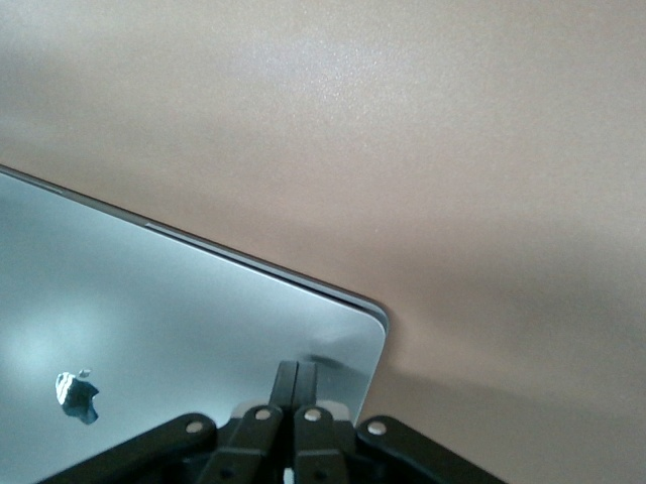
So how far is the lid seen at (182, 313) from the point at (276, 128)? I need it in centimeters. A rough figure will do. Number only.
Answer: 10
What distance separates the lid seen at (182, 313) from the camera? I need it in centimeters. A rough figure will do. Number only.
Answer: 19
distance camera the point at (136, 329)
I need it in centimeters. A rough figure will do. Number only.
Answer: 20
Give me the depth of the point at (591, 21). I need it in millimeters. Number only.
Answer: 139
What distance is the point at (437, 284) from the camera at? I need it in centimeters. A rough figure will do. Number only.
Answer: 17
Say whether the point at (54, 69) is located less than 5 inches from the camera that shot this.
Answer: nope
